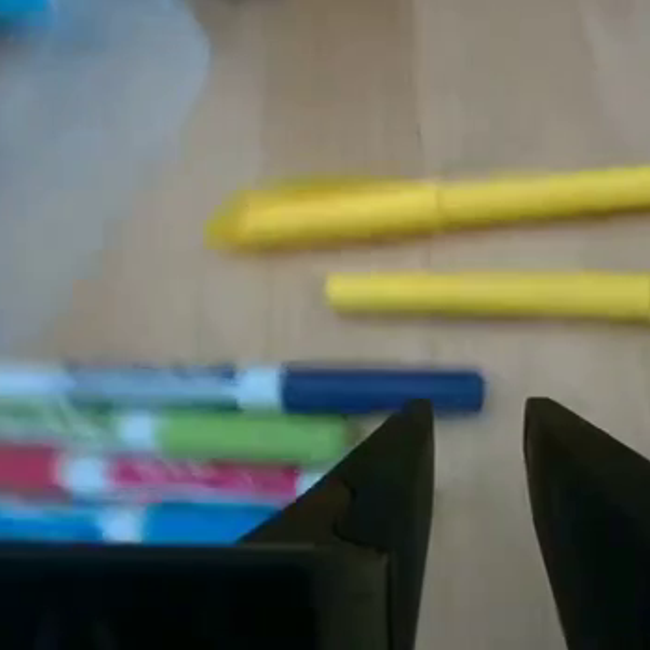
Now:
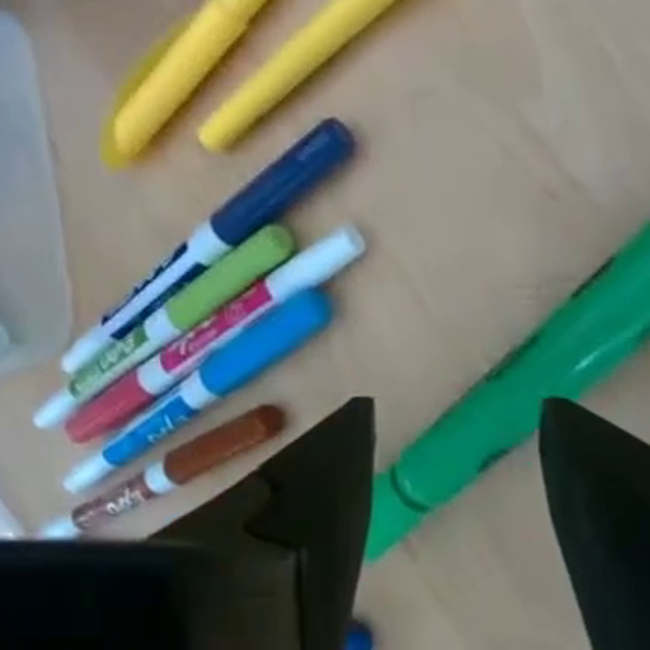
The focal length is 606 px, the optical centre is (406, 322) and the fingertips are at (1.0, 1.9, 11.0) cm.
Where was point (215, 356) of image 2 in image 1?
[179, 507]
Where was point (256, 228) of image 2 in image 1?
[324, 410]
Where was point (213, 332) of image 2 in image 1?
[197, 481]
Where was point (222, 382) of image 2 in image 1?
[162, 537]
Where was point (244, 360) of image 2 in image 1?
[208, 532]
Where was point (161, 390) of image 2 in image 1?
[79, 495]
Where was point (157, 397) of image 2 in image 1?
[67, 499]
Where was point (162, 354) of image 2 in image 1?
[115, 463]
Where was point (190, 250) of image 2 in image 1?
[236, 384]
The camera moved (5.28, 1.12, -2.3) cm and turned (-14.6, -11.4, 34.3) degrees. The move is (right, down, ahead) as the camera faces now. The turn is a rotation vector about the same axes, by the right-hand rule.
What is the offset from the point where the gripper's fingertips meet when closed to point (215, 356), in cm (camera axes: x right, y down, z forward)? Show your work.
In image 1: (179, 507)
Lens distortion: small
With the camera's turn undone = (179, 507) rotated by (14.6, 11.4, -34.3) degrees = (397, 404)
Parallax in x = 397 − 215 = 182 px
Pixels from centre = 397 − 406 = -9 px
Depth = (focal length × move right − pixels from centre × move ahead) / parallax = (606 × 5.28 − (-9) × (-2.3)) / 182 = (3199.68 − 20.7) / 182 = 3178.98 / 182 = 17.5 cm
Right of the camera = (x − centre x) × depth / focal length = (215 − 406) × 17.5 / 606 = -5.5 cm
Down from the camera = (y − centre y) × depth / focal length = (356 − 322) × 17.5 / 606 = 1.0 cm
Offset = (right, down, depth) − fingertips = (-5.5, 1.0, 17.5) − (1.0, 1.9, 11.0) = (-6.5, -0.9, 6.5) cm
Between the fingers? no
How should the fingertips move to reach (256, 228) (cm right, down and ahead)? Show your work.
In image 1: (324, 410)
Lens distortion: small
With the camera's turn undone = (324, 410) rotated by (14.6, 11.4, -34.3) degrees = (457, 259)
Parallax in x = 457 − 256 = 201 px
Pixels from centre = 457 − 406 = 51 px
Depth = (focal length × move right − pixels from centre × move ahead) / parallax = (606 × 5.28 − 51 × (-2.3)) / 201 = (3199.68 − (-117.3)) / 201 = 3316.98 / 201 = 16.5 cm
Right of the camera = (x − centre x) × depth / focal length = (256 − 406) × 16.5 / 606 = -4.1 cm
Down from the camera = (y − centre y) × depth / focal length = (228 − 322) × 16.5 / 606 = -2.6 cm
Offset = (right, down, depth) − fingertips = (-4.1, -2.6, 16.5) − (1.0, 1.9, 11.0) = (-5.1, -4.5, 5.5) cm
Between the fingers? no
